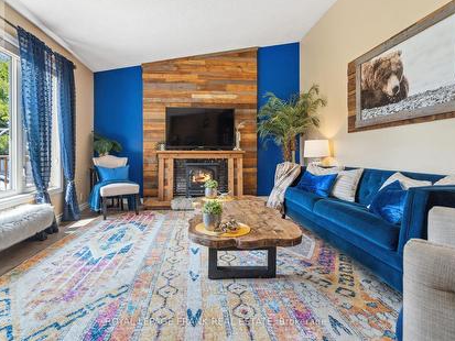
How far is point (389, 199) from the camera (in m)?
2.05
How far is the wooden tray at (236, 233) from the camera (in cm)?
196.7
